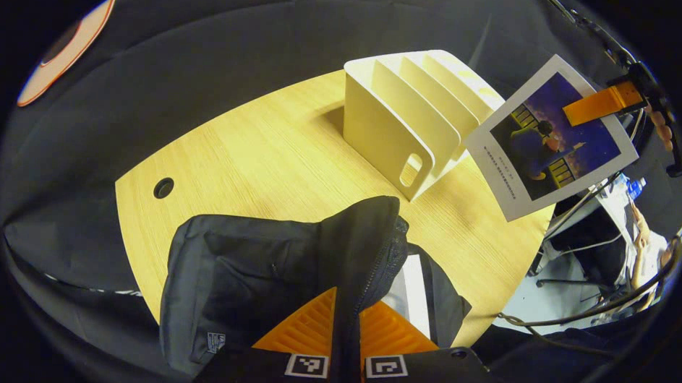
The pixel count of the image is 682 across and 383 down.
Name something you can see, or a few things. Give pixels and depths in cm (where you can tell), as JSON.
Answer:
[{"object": "white-edged book", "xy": [412, 290]}, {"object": "white bookshelf", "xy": [411, 118], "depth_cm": 43.7}, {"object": "black schoolbag", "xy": [254, 270], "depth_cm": 31.2}]

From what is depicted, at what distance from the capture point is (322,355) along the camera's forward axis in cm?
6.9

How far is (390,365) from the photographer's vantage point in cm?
5.7

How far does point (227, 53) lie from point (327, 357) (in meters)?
0.591

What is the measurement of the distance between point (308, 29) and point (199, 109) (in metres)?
0.363

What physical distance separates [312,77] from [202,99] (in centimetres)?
35.3

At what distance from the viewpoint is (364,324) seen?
9.4 centimetres

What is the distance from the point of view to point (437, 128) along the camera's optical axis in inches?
15.80

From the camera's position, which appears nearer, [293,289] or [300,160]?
[293,289]

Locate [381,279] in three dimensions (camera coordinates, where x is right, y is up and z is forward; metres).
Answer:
(0.025, -0.060, 0.129)

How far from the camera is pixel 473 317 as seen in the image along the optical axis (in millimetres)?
329

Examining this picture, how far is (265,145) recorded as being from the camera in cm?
50.9

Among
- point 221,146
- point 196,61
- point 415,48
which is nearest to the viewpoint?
point 196,61

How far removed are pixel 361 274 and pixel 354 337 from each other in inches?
2.00

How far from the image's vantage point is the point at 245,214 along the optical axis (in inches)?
16.33

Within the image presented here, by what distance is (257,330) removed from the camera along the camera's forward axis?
26.2cm

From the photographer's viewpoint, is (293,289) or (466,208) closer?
(293,289)

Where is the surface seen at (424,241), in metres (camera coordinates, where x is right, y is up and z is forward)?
(0.162, -0.107, 0.415)
